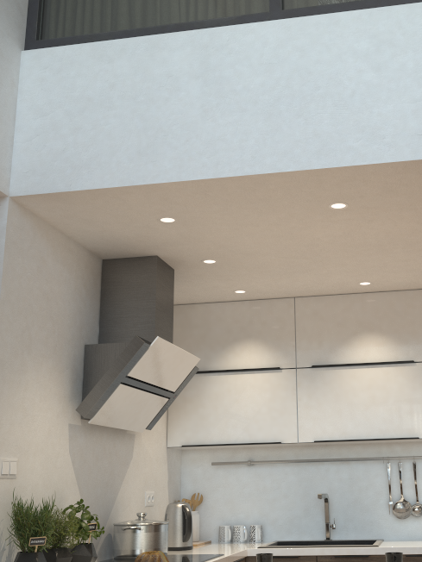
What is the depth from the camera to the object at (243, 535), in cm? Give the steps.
Edge pixels: (218, 534), (262, 534)
Real size parallel to the image plane ≈ 28.6 cm
Apparent size = 262 - 218 = 44 px
Focal length ≈ 770 px
Depth = focal length · real size / apparent size = 770 · 28.6 / 44 = 500.5 cm
